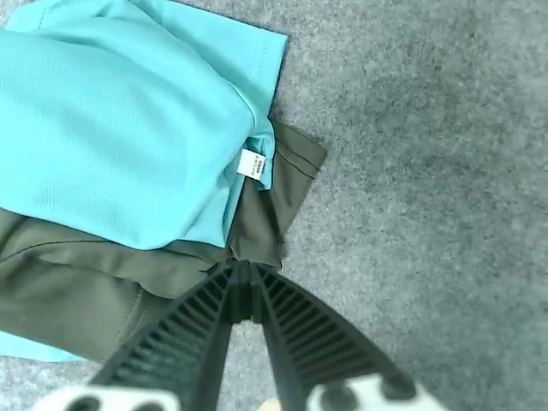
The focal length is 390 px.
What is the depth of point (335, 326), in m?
0.09
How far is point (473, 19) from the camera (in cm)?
20.8
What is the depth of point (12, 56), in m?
0.17
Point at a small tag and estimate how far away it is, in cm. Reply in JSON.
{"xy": [252, 162], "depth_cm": 19.9}
